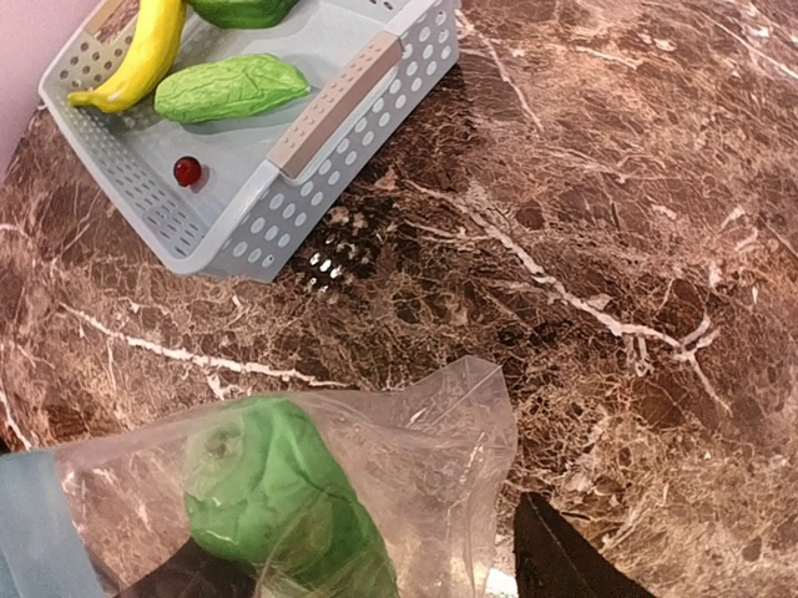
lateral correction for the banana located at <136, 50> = Left
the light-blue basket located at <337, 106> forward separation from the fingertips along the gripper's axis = 12 centimetres
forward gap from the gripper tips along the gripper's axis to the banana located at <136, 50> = 24 centimetres
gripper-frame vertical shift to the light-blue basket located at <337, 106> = Up: 9 centimetres
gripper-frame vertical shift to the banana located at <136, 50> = Up: 15 centimetres
